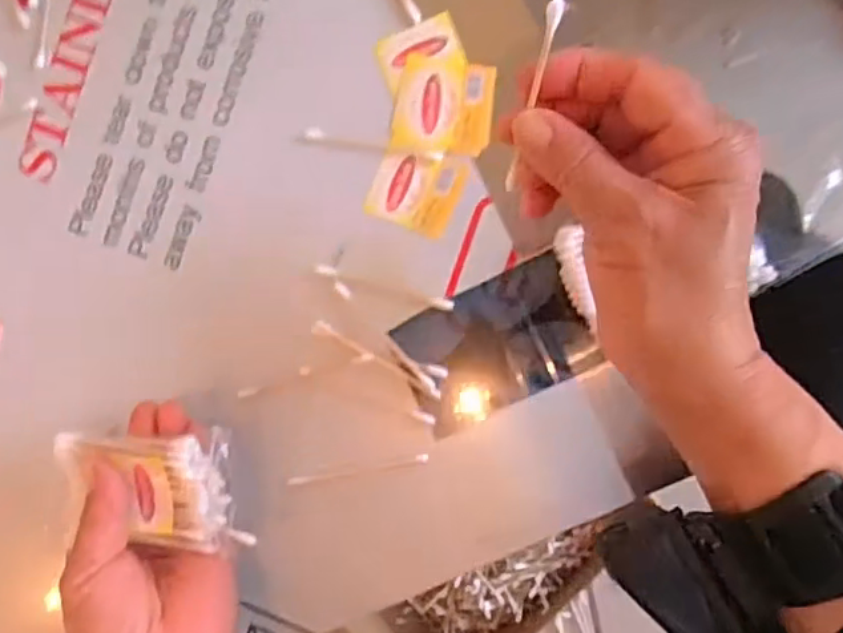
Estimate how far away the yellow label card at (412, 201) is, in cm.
37.1
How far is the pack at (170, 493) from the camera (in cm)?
35.0
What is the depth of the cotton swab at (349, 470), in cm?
36.8
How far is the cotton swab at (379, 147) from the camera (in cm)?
37.4
